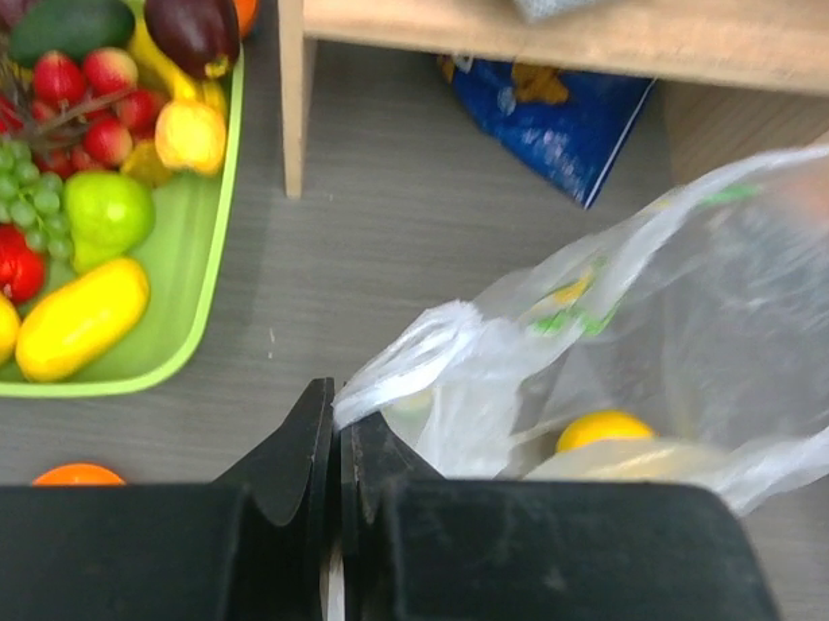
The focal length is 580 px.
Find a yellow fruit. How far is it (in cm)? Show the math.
Location: (89, 313)
Endpoints: (17, 361), (147, 280)
Size in pixels = √((147 − 17)² + (361 − 280)²) = 153 px
True size ≈ 11.2 cm
Depth = focal length × true size / size in pixels = 580 × 11.2 / 153 = 42.5 cm
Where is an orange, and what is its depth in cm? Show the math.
Location: (89, 470)
Endpoints: (42, 474), (116, 474)
Size in pixels = 116 − 42 = 74 px
True size ≈ 5.4 cm
Depth = focal length × true size / size in pixels = 580 × 5.4 / 74 = 42.3 cm
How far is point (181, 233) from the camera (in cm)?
52.0
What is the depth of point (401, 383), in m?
0.123
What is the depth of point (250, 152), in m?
0.557
